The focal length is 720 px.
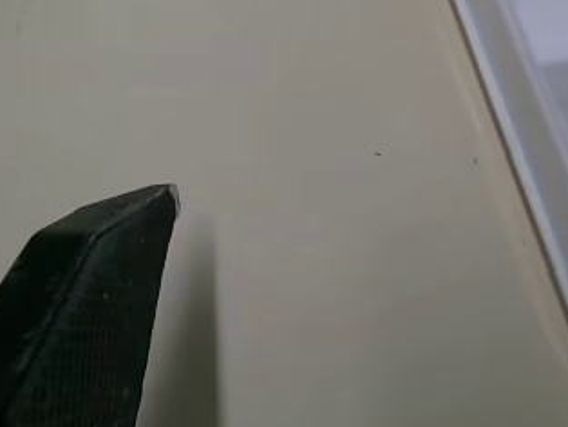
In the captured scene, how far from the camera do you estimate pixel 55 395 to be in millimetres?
69

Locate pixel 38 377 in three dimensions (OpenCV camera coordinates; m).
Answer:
(-0.021, 0.014, 0.066)

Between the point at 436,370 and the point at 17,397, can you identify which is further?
the point at 436,370

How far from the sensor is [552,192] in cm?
12.9

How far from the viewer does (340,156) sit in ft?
0.433

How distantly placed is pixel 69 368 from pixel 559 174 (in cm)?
9.5

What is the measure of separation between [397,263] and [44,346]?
0.070m

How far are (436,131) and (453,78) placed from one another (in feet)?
0.043

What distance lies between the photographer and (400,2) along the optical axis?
0.148m

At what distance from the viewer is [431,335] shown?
0.393 feet

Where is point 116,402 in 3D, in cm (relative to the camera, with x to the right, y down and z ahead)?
(-1.8, 2.0, 8.3)

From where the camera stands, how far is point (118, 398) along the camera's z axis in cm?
8.4

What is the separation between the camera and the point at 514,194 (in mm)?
130

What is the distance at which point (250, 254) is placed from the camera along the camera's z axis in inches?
4.82

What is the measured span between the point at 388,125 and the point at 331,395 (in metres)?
0.051

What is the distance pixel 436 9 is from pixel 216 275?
74 mm

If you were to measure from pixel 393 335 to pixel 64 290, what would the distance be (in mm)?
63

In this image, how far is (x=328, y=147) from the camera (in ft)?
0.434

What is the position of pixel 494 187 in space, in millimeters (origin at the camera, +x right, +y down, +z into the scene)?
(39, -5, 131)
